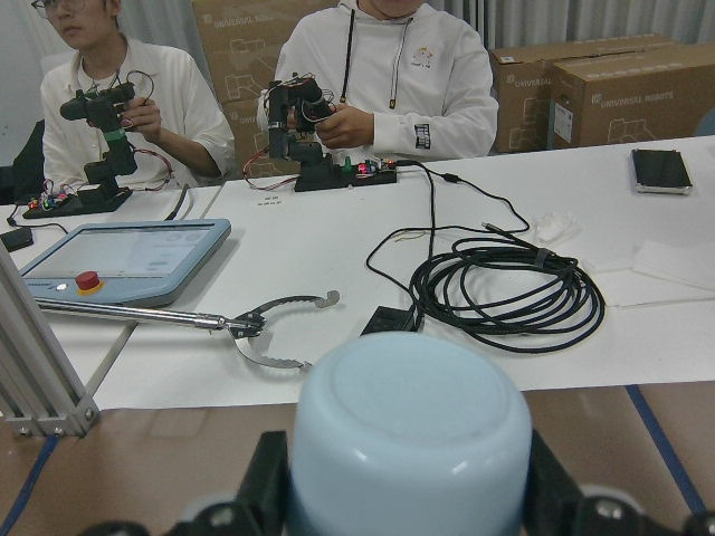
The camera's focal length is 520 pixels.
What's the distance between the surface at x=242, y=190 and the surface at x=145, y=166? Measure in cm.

31.4 cm

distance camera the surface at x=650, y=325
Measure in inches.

23.0 in

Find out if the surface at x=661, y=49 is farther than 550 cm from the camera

No

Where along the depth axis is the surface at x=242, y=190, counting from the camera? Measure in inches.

41.0 in

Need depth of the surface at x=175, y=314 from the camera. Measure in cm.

65.2 cm

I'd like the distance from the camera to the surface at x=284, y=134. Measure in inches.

39.4 in

